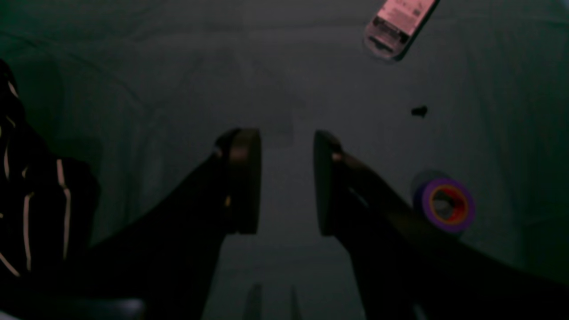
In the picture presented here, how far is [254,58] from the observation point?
0.870 feet

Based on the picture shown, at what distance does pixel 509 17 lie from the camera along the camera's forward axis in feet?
1.024

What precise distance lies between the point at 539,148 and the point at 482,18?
176 millimetres

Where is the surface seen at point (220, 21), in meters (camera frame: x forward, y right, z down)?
(0.273, -0.073, -0.156)

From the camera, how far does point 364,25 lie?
0.290 m

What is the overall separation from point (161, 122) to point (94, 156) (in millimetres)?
67

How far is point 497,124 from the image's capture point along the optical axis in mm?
273

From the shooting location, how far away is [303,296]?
8.36 inches

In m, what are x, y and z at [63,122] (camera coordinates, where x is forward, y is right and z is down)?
(0.229, -0.210, -0.036)

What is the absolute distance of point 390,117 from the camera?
0.864 ft

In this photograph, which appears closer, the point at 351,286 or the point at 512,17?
the point at 351,286

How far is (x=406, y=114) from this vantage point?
0.266m

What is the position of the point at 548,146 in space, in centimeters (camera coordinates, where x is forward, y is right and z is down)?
(27.1, 29.9, -1.6)

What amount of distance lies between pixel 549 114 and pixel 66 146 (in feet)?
1.703

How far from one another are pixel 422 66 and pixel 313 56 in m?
0.128

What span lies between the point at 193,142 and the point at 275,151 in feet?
0.263

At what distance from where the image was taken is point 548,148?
0.888 feet

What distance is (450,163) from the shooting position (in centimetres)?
25.7

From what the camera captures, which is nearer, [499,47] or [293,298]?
[293,298]

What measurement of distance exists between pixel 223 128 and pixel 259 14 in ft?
0.475
